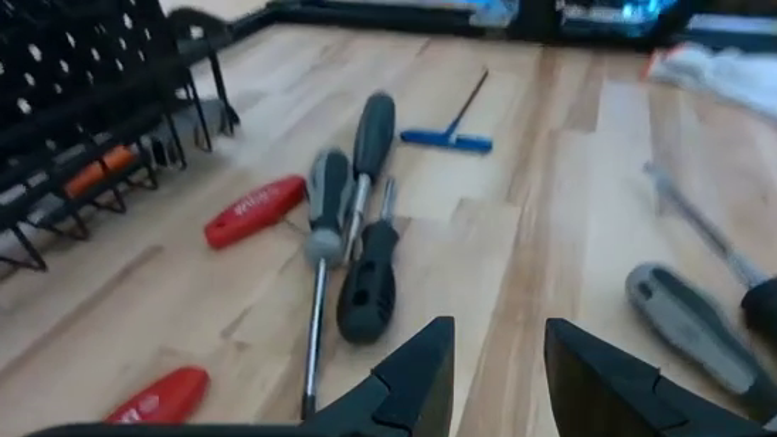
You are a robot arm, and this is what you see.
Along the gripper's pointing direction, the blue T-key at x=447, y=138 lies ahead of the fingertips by 305 millimeters.
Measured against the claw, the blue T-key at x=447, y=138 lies left.
